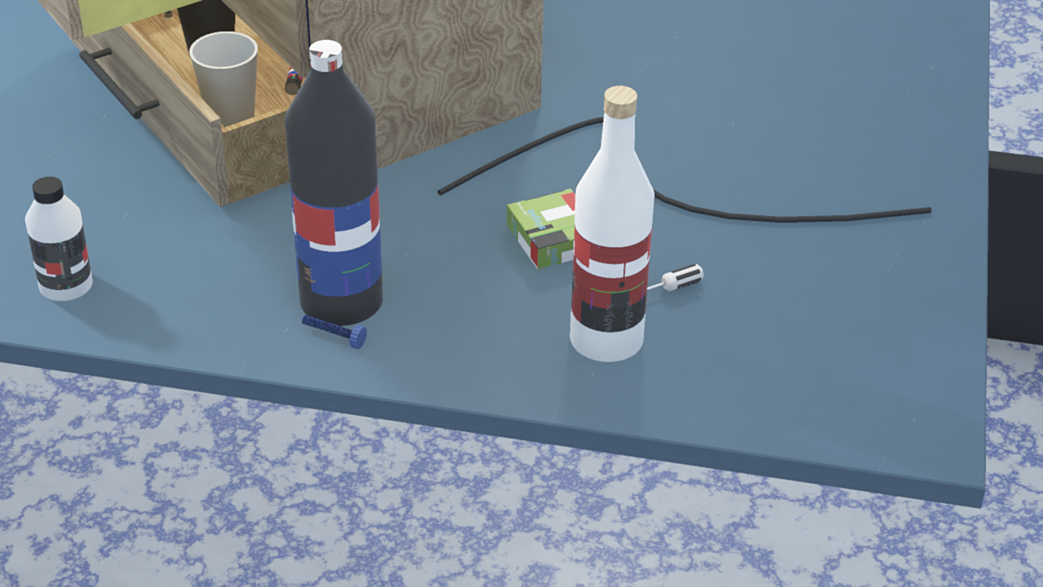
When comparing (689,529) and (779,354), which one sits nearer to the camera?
(779,354)

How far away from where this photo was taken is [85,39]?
2.258 meters

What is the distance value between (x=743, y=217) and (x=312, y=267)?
0.498 metres

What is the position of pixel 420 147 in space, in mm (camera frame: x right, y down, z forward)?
(-118, -169, 2160)

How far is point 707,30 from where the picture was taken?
237.6 centimetres

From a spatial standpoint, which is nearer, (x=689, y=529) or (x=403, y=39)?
(x=403, y=39)

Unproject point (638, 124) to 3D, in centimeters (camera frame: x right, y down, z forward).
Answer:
(13.9, -20.1, 221.6)

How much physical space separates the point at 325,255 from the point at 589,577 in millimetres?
1087

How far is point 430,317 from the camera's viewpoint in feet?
6.377

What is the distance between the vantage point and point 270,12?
2.029 meters

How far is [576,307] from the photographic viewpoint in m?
1.874

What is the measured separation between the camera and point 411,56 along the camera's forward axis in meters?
2.074

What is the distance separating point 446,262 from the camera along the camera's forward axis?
201.4 centimetres

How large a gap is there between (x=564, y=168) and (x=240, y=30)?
0.480m

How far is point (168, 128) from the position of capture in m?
2.114

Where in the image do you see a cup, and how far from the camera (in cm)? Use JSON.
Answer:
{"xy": [226, 74], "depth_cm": 209.5}

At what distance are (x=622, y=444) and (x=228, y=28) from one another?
782 mm

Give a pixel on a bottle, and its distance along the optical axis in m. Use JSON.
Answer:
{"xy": [612, 240], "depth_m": 1.793}

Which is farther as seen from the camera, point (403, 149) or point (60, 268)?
point (403, 149)
